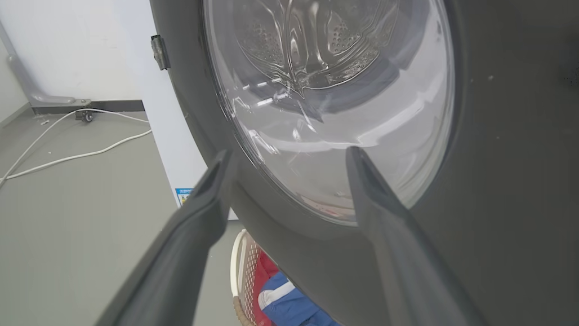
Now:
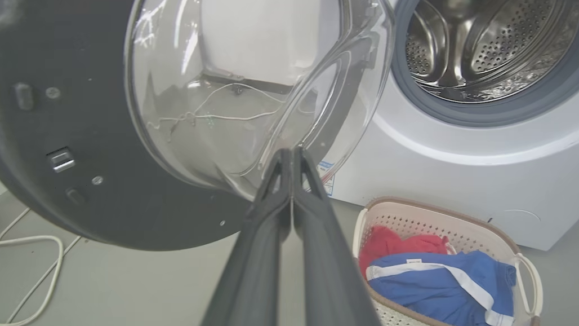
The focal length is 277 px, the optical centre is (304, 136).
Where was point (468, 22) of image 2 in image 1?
[314, 6]
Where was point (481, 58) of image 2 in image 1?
[335, 40]
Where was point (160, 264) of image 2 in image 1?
out of view
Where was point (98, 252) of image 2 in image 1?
out of view
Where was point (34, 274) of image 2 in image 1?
out of view
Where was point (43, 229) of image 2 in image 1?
out of view
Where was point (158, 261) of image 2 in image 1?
out of view
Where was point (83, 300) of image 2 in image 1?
out of view
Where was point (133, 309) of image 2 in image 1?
out of view
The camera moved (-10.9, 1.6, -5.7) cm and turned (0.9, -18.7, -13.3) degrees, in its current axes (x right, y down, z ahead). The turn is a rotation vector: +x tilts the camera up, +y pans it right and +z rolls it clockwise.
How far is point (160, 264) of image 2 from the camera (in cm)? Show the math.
In image 1: out of view, so can't triangulate
Depth by eye ≈ 61.7 cm
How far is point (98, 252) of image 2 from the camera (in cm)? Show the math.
In image 1: out of view, so can't triangulate
Depth by eye ≈ 63.6 cm
